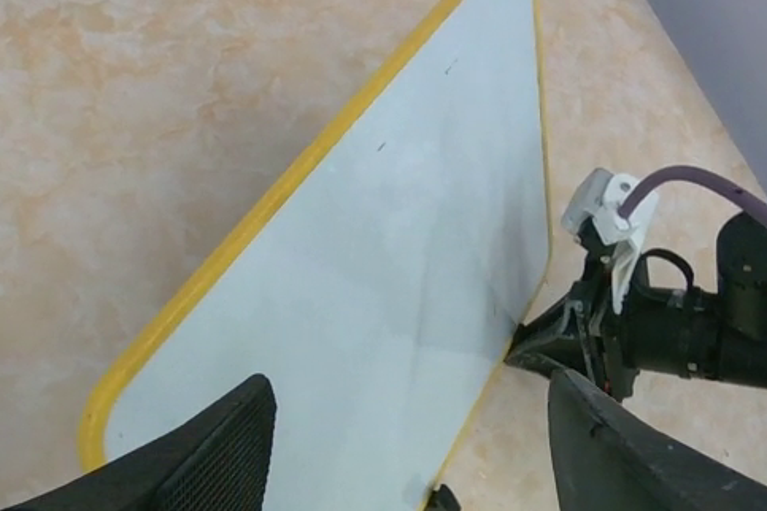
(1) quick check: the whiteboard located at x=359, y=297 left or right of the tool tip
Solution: Left.
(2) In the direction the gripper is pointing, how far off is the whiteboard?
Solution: 12.3 cm.
